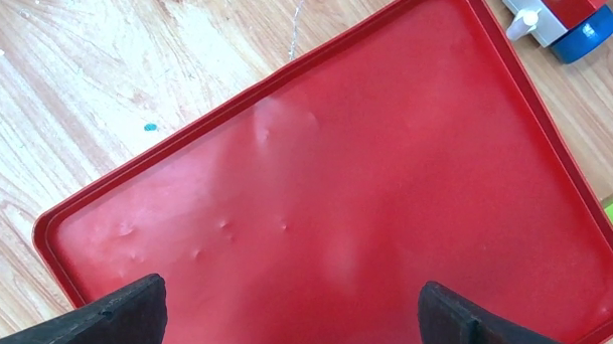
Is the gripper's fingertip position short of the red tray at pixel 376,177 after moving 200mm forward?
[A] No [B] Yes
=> A
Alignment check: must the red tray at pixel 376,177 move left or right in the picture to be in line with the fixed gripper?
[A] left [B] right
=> A
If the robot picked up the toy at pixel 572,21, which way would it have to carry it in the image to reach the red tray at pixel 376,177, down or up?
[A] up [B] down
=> B
